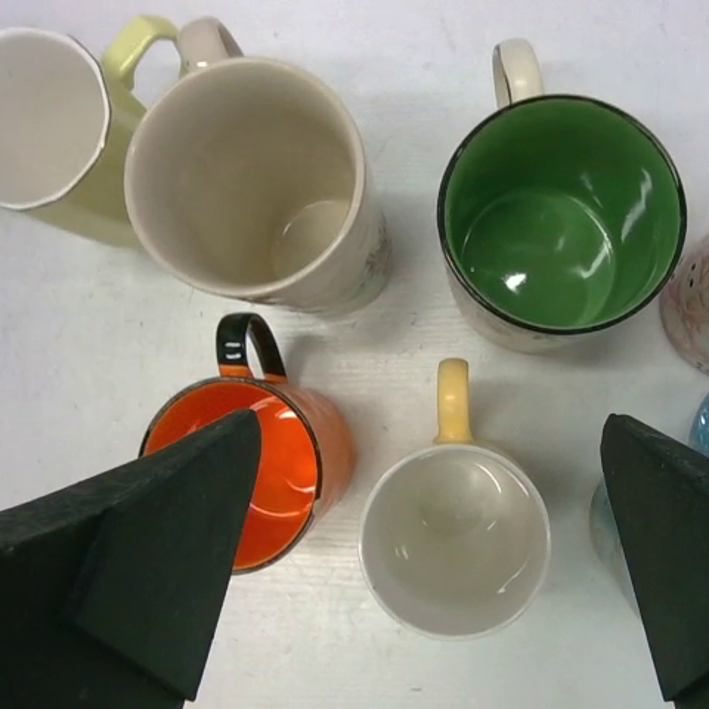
### If objects were handed over in order from the top of the image to the bottom, which of the green-lined mug @ 564,213 or the yellow handle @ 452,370 would be handed over last?
the yellow handle

### Using pixel coordinates with the origin at the top-left corner, does the yellow handle have a smaller x value than the green-lined mug @ 564,213?
yes

### If your gaze crosses the photo side to side and lands on the yellow handle later than the green-lined mug @ 564,213, which edge is it heading toward, left or right?
left

